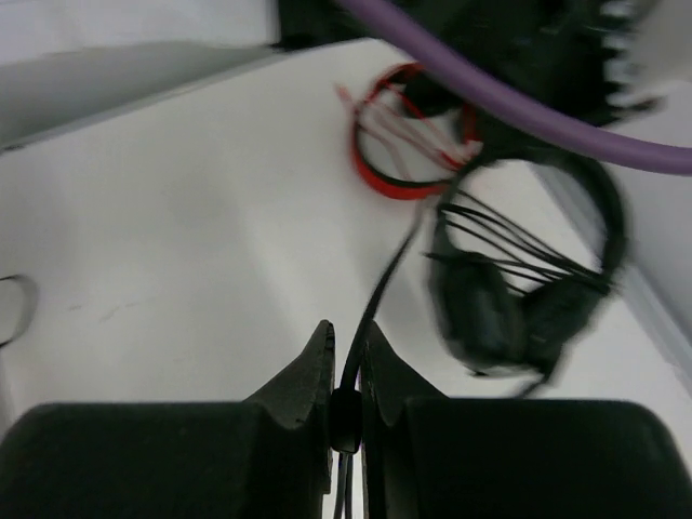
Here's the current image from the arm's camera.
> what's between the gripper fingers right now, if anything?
A thin black cord.
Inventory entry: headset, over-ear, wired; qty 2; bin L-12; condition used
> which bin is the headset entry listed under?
Bin L-12
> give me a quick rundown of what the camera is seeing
A white surface with a black pair of headphones and a red and black pair behind it, both blurry. A purple cable or tube crosses the upper right, and dark gripper fingers come in from the bottom with a thin black cord between them.
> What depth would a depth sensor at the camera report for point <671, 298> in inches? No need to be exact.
approx. 22 inches
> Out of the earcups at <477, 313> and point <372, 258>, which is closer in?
the earcups at <477, 313>
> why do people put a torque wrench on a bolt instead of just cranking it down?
It lets you tighten the bolt to a set torque, so it's neither too loose nor over-tightened.
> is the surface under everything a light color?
Yes, it's white.
